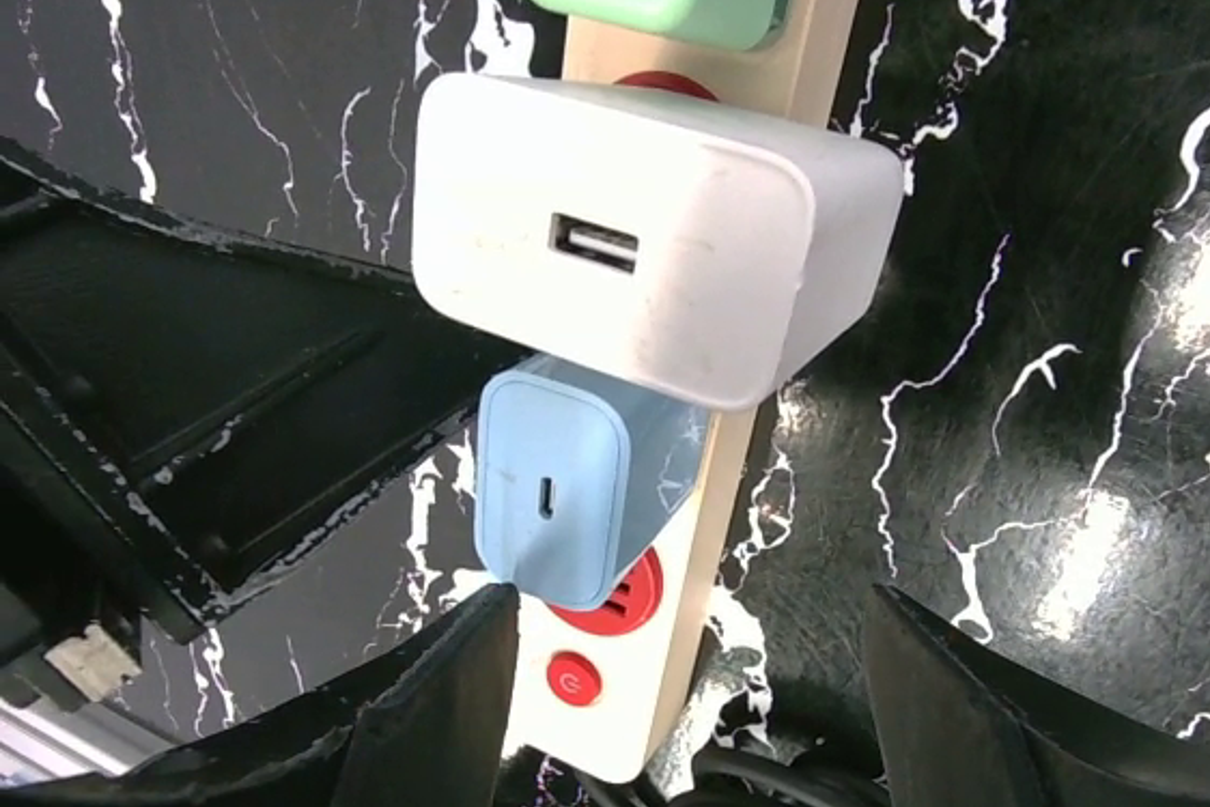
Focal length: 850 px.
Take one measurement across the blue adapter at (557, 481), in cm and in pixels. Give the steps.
Real size ≈ 3.8 cm
Edges: (479, 455), (669, 520)
Apparent size = √((669 - 479)² + (520 - 455)²) = 201 px
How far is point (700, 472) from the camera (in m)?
0.179
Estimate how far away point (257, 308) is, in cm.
13.6
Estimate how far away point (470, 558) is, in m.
0.258
